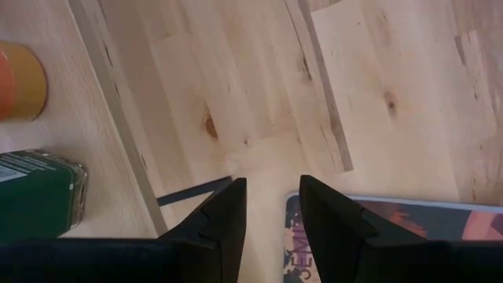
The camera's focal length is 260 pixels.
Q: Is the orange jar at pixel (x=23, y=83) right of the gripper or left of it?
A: Left.
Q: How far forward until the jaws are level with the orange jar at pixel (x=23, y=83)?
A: About 0.042 meters.
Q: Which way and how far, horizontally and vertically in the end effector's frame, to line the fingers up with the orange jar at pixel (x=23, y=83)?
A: 0.134 meters to the left and 0.040 meters up.
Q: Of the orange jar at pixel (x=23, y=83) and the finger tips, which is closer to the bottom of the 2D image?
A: The finger tips.
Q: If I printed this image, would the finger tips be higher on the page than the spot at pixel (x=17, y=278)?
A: Yes.
